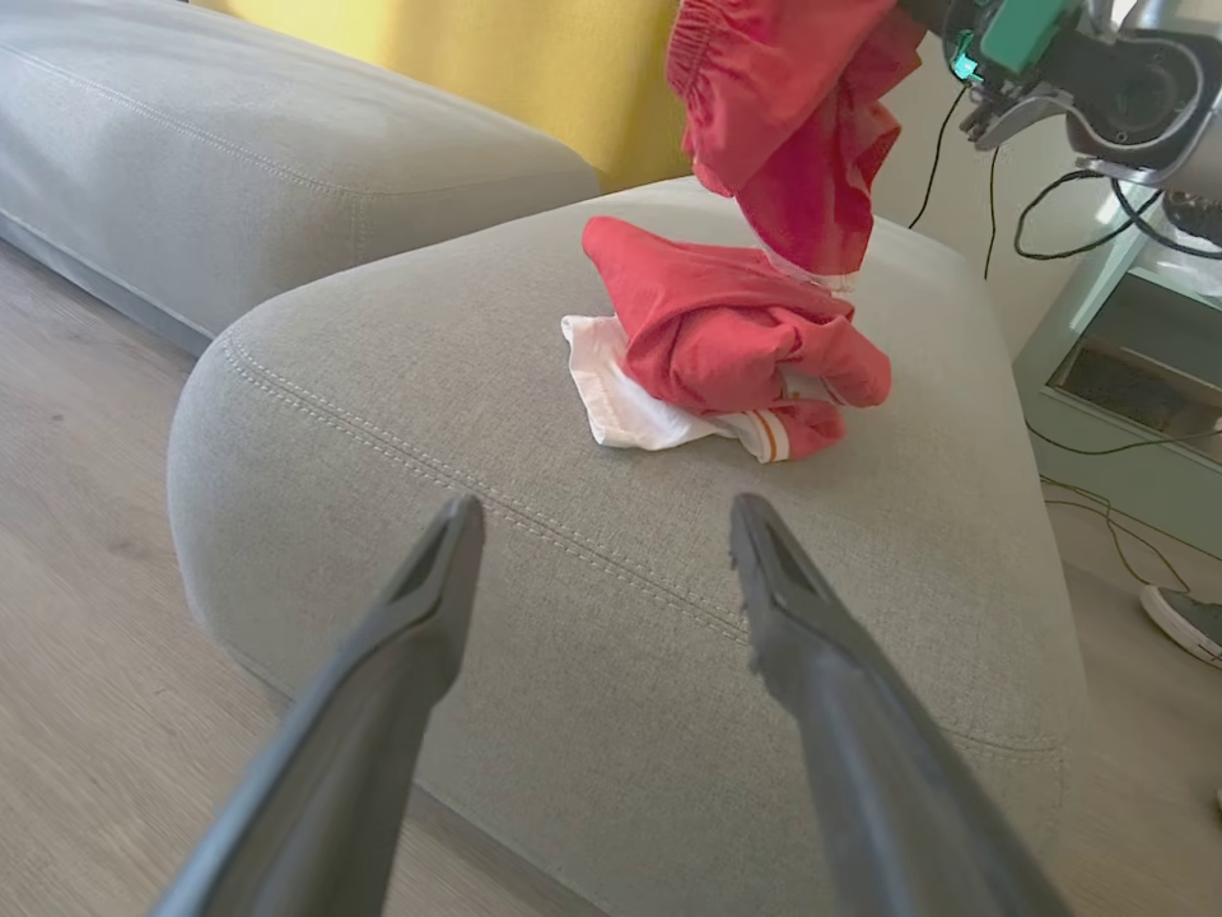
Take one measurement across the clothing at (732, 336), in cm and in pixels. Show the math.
True size: about 16.4 cm
Edge pixels: (600, 276), (878, 403)
Size in pixels = sqrt((878 - 600)^2 + (403 - 276)^2) = 306 px
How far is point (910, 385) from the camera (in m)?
0.451
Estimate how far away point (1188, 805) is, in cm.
67.7
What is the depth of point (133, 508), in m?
0.632
